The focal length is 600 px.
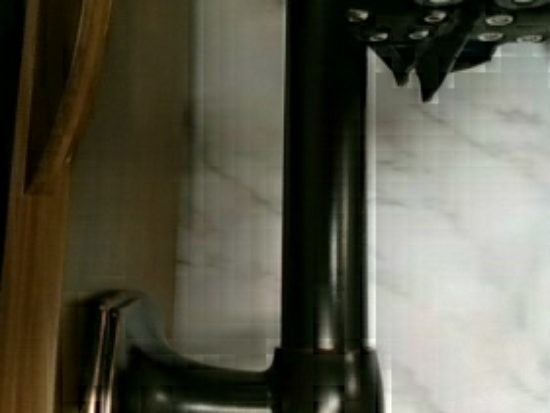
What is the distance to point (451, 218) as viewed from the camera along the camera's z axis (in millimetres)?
226

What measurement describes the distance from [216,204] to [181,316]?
43mm

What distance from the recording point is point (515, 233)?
223 mm

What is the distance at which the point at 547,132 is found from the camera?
228 millimetres

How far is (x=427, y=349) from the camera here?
21.9 centimetres

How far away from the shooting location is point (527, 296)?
22.0 cm

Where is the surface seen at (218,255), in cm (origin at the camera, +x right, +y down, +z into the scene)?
(-2.1, 1.8, 22.8)

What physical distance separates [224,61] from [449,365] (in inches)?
5.63

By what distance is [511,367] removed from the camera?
0.711 ft

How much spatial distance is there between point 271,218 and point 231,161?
0.027 meters

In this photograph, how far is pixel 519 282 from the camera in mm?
221

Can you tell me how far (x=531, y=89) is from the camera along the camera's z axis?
23.1 cm

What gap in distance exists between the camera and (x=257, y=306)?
225 mm

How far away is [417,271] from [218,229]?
0.250 feet

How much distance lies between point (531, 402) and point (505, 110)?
0.108 m

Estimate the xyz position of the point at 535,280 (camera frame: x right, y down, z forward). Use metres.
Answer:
(0.096, 0.027, 0.221)

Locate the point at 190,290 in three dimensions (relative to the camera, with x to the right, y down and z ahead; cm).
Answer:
(-3.1, 3.1, 22.6)

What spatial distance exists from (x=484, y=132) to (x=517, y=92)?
0.068 feet
